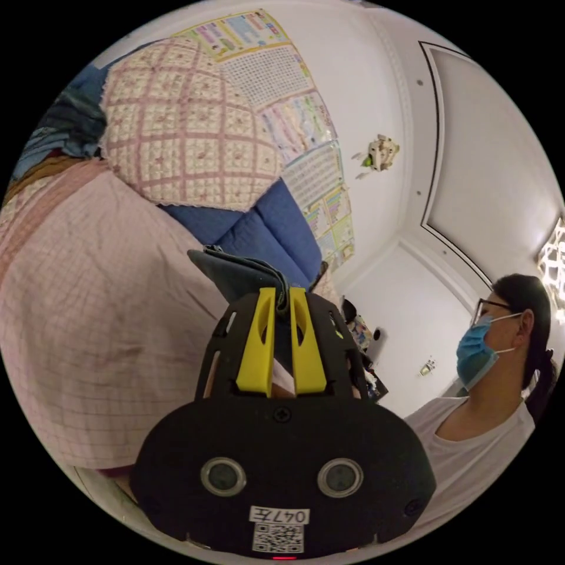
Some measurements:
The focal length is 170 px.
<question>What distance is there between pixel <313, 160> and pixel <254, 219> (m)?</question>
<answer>1.08m.</answer>
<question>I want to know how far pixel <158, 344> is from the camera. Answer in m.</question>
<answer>0.30m.</answer>
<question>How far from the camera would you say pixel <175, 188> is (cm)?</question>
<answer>58cm.</answer>
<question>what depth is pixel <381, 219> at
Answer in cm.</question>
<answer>273cm.</answer>
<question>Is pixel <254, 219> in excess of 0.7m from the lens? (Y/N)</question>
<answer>Y.</answer>
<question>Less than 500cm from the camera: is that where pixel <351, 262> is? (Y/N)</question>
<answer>Y.</answer>
